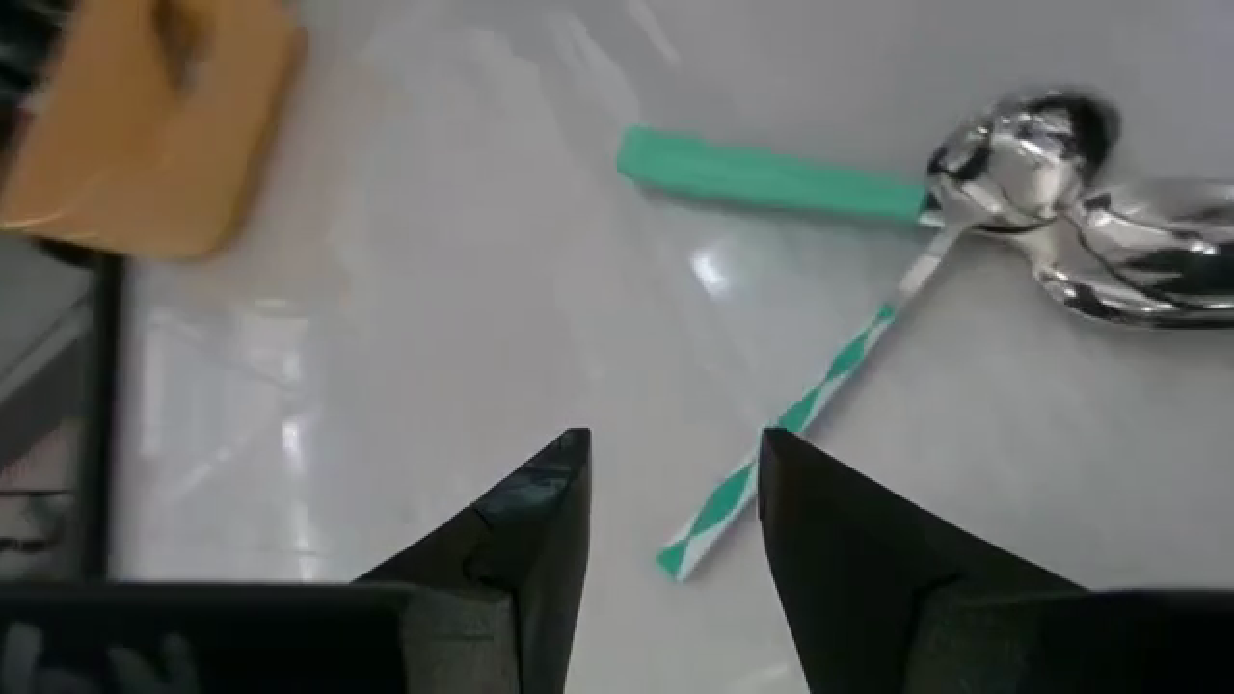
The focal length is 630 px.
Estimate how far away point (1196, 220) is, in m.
0.146
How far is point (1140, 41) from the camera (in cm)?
16.3
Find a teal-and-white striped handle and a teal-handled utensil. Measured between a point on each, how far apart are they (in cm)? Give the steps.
Teal-and-white striped handle: at (729, 498), depth ≈ 18.2 cm
Teal-handled utensil: at (691, 166), depth ≈ 21.2 cm
Gap across the image ≈ 10.6 cm
Depth gap = 21.2 − 18.2 = 3.0 cm
Total distance = √(gap across the image² + depth gap²) = √(10.6² + 3.0²) = 11.0 cm
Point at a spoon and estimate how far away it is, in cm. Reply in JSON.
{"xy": [1132, 257], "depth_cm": 14.3}
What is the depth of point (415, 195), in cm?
31.9
